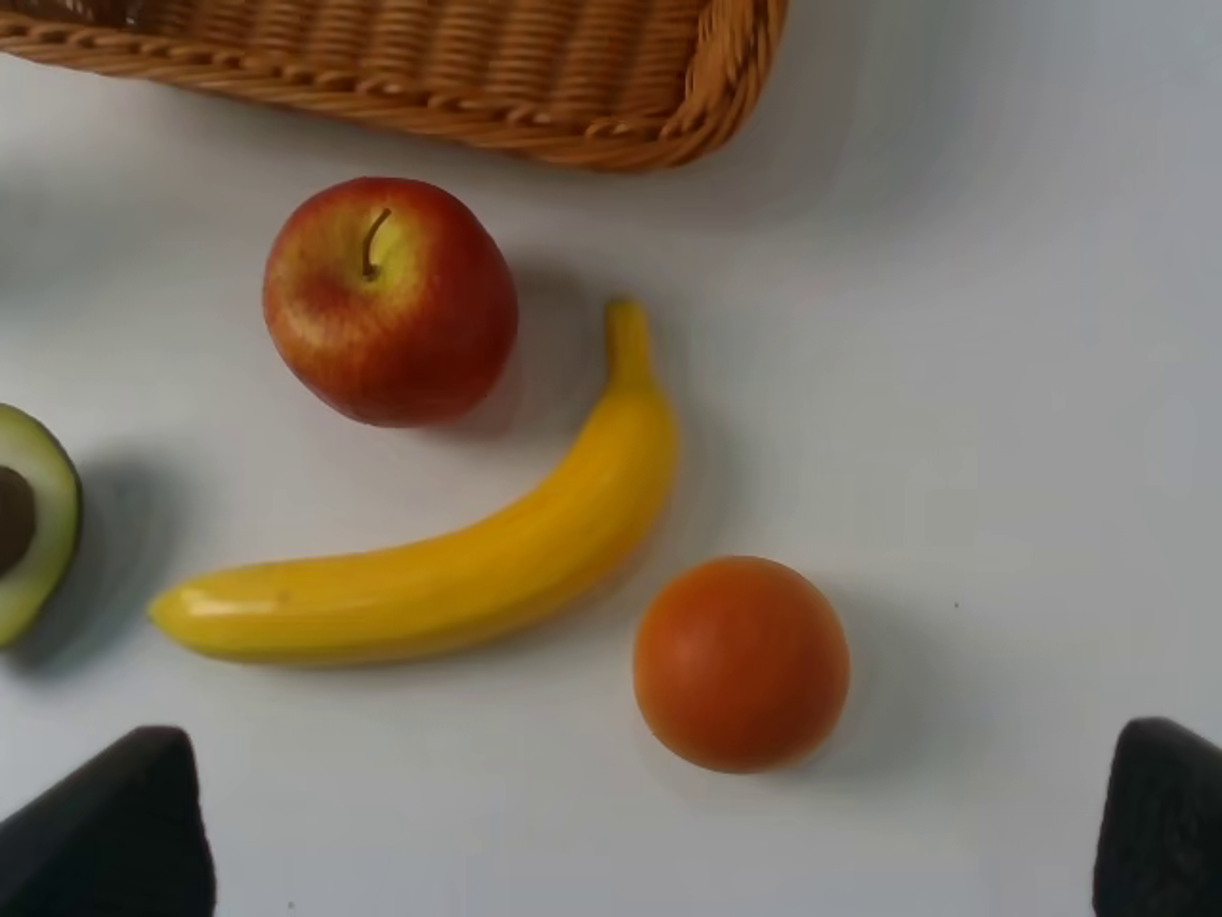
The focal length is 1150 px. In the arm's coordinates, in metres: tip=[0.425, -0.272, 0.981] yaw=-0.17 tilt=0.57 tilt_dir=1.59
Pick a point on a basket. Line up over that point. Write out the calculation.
Basket: at (587, 85)
Spot straight below the gripper: (710, 697)
Offset right in the image ≈ -0.042 m
Offset up in the image ≈ 0.217 m
Image right, in the arm's axes = (cos(yaw), sin(yaw)) = (cos(-0.17), sin(-0.17)) = (0.986, -0.169)
Image up, in the arm's axes = (-sin(yaw), cos(yaw)) = (0.169, 0.986)
Move = offset right × image right + offset up × image up = -0.042 × (0.986, -0.169) + 0.217 × (0.169, 0.986) = (-0.005, 0.221) m
Target = tip + move = (0.425, -0.272) + (-0.005, 0.221) = (0.420, -0.051) m
Length of the move = √((-0.005)² + 0.221²) = 0.221 m
Lined up before the move (within 0.02 m)? 0.221 ≥ 0.02, so no
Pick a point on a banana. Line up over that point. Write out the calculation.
Banana: at (455, 591)
Spot straight below the gripper: (710, 697)
Offset right in the image ≈ -0.079 m
Offset up in the image ≈ 0.032 m
Image right, in the arm's axes = (cos(yaw), sin(yaw)) = (cos(-0.17), sin(-0.17)) = (0.986, -0.169)
Image up, in the arm's axes = (-sin(yaw), cos(yaw)) = (0.169, 0.986)
Move = offset right × image right + offset up × image up = -0.079 × (0.986, -0.169) + 0.032 × (0.169, 0.986) = (-0.072, 0.045) m
Target = tip + move = (0.425, -0.272) + (-0.072, 0.045) = (0.353, -0.227) m
Length of the move = √((-0.072)² + 0.045²) = 0.085 m
Lined up before the move (within 0.02 m)? 0.085 ≥ 0.02, so no
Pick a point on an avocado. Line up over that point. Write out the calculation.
Avocado: at (41, 482)
Spot straight below the gripper: (710, 697)
Offset right in the image ≈ -0.219 m
Offset up in the image ≈ 0.070 m
Image right, in the arm's axes = (cos(yaw), sin(yaw)) = (cos(-0.17), sin(-0.17)) = (0.986, -0.169)
Image up, in the arm's axes = (-sin(yaw), cos(yaw)) = (0.169, 0.986)
Move = offset right × image right + offset up × image up = -0.219 × (0.986, -0.169) + 0.070 × (0.169, 0.986) = (-0.204, 0.106) m
Target = tip + move = (0.425, -0.272) + (-0.204, 0.106) = (0.221, -0.166) m
Length of the move = √((-0.204)² + 0.106²) = 0.230 m
Lined up before the move (within 0.02 m)? 0.230 ≥ 0.02, so no
